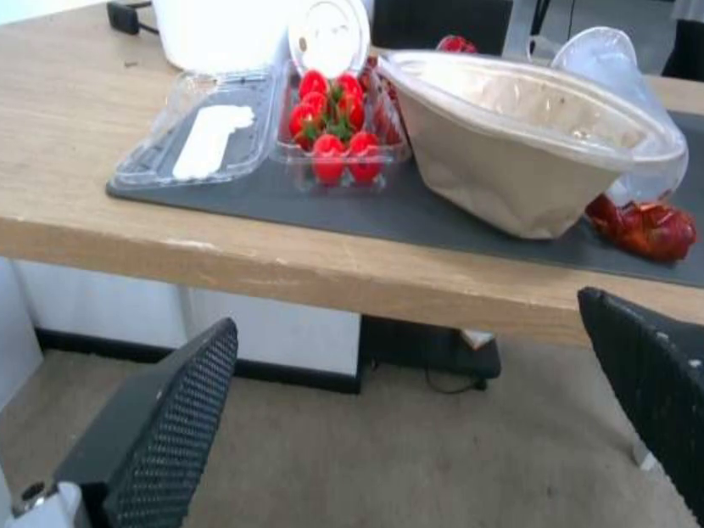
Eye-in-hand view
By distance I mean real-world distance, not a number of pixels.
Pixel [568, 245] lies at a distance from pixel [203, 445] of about 0.25 metres.
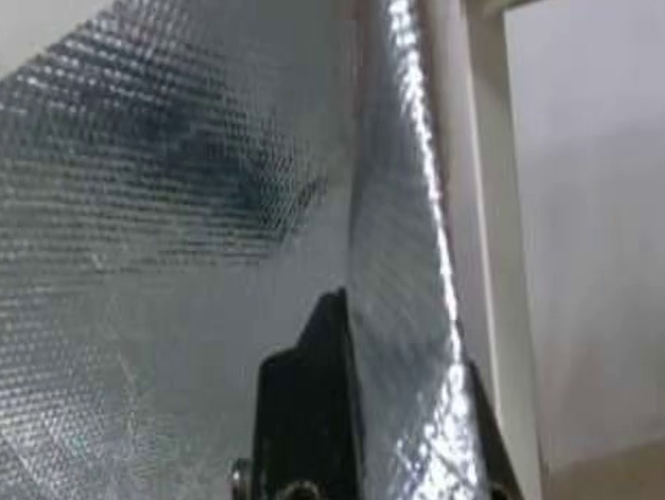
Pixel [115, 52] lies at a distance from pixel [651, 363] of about 1.40 metres.
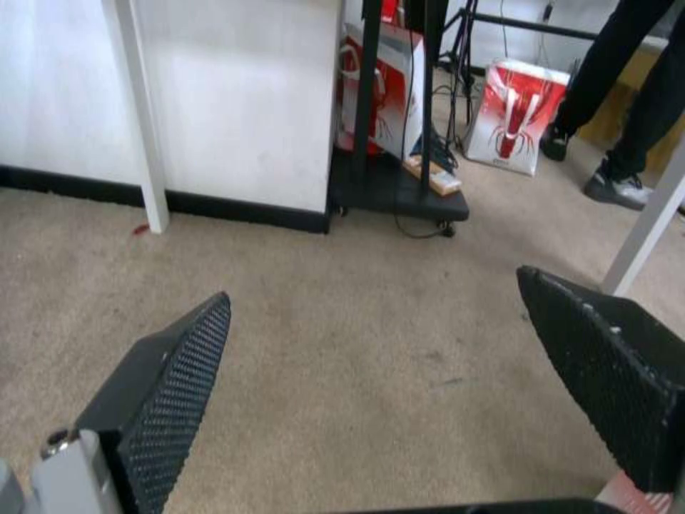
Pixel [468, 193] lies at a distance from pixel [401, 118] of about 0.40 metres.
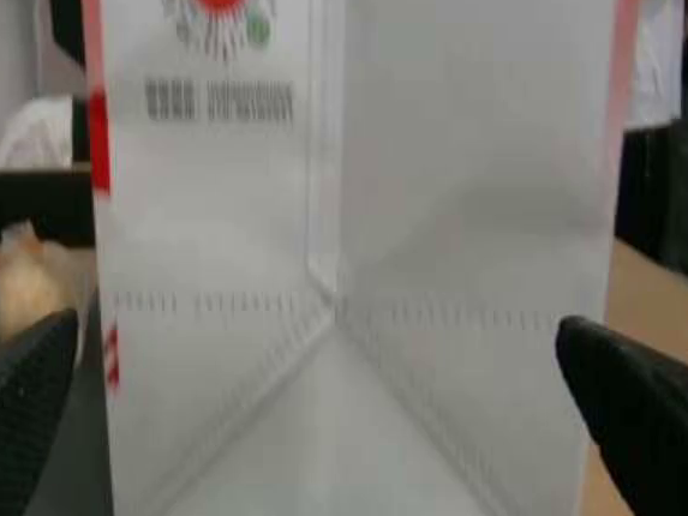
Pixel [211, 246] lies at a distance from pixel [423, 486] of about 0.11 metres.
